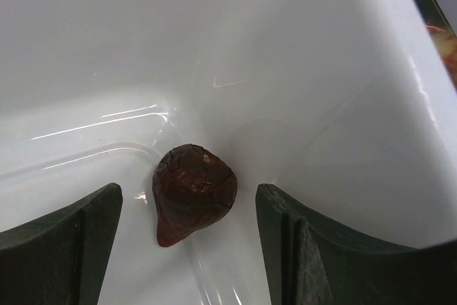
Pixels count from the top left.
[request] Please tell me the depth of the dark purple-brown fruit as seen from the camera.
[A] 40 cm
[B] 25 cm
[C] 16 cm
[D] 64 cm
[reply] [C] 16 cm
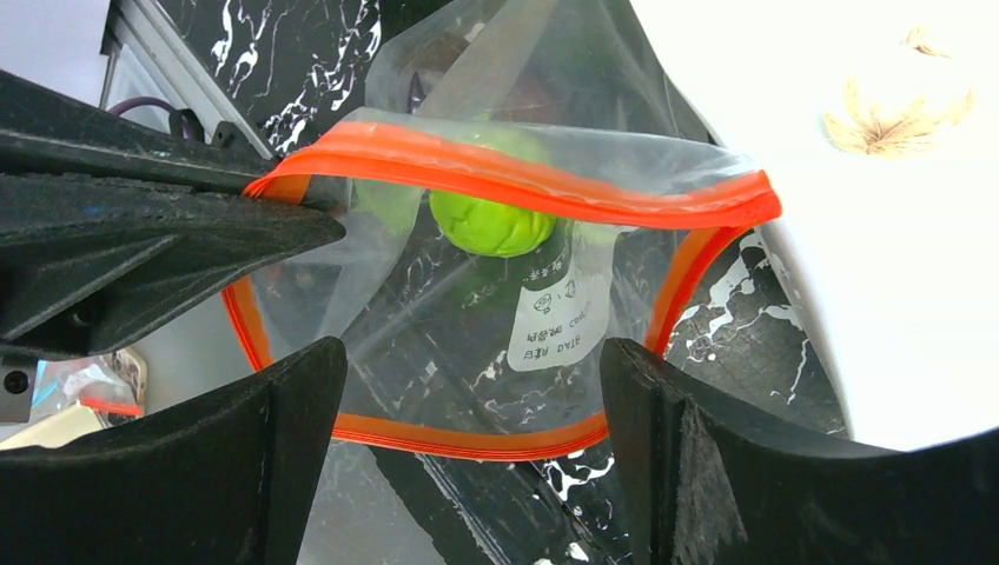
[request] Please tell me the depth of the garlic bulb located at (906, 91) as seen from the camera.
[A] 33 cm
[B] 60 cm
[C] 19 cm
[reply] [C] 19 cm
